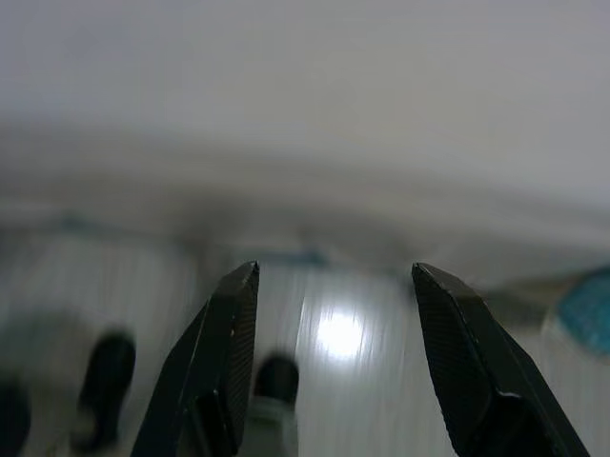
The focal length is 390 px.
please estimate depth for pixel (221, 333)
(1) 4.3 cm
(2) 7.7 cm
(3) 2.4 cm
2

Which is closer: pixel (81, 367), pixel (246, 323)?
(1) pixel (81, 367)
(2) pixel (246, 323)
2

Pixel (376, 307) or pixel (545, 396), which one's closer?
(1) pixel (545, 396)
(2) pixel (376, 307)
1

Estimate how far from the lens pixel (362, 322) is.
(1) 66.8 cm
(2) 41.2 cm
1

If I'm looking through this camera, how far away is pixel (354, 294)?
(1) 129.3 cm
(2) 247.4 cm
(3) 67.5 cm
3

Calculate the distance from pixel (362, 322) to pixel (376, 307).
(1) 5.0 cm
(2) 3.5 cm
2

